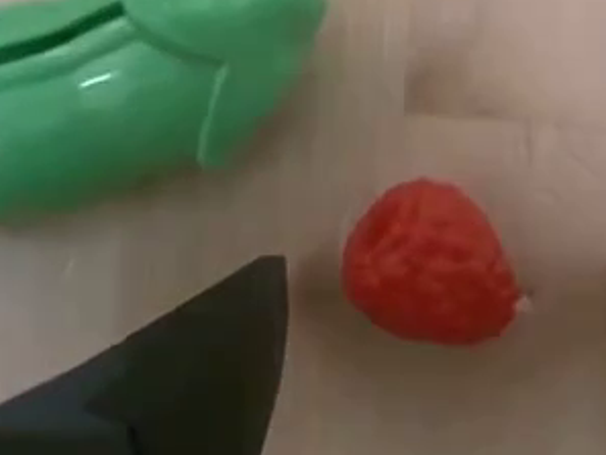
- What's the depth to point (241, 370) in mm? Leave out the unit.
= 84
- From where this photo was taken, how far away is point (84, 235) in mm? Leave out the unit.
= 125
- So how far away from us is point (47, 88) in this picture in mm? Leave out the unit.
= 95
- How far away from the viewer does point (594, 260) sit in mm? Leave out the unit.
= 105
